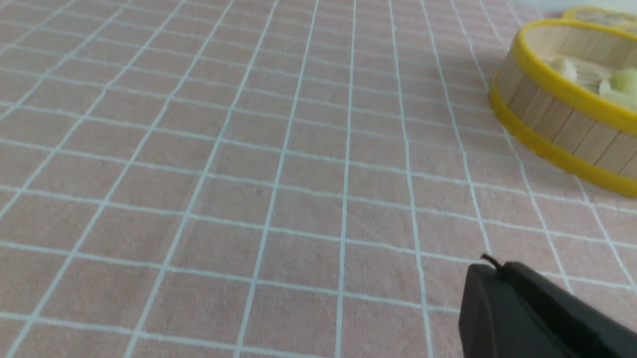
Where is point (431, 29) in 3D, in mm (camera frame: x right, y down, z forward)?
(152, -216, 627)

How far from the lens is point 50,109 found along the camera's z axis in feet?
1.114

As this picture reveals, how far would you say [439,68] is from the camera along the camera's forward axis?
536 mm

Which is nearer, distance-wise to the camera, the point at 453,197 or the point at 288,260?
the point at 288,260

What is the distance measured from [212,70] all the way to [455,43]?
345 millimetres

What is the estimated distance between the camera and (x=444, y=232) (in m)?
0.321

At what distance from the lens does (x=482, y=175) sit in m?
0.383

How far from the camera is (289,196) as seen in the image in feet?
1.044

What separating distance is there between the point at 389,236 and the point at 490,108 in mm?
248

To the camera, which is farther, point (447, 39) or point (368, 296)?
point (447, 39)

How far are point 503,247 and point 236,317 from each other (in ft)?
0.637

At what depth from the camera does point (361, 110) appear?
1.403ft

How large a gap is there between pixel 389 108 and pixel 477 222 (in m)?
0.155

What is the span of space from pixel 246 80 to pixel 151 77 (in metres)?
0.084

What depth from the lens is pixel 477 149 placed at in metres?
0.414

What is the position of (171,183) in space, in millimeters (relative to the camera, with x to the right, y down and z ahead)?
(-101, -1, 304)

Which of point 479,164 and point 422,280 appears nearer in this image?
point 422,280

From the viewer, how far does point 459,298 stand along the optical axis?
0.912 ft

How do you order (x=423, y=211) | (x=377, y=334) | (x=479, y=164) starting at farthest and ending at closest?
(x=479, y=164), (x=423, y=211), (x=377, y=334)

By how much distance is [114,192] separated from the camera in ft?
0.948

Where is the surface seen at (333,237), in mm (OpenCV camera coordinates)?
(7, 35, 296)

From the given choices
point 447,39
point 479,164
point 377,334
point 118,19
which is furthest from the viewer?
point 447,39

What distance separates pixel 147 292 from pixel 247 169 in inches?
4.72
